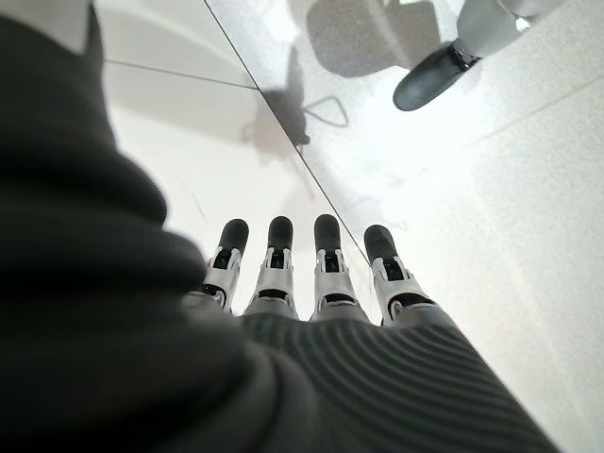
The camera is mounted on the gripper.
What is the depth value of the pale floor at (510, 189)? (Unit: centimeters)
I'd say 51.3 cm.
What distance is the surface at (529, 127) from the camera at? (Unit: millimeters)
The camera is 475 mm from the surface at (529, 127).
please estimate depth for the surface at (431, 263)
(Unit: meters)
It's about 0.597 m away.
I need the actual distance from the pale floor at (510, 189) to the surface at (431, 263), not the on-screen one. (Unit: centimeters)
About 19.8 cm.
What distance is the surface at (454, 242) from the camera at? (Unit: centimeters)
Close to 57.0 cm.
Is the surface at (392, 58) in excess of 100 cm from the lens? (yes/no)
no
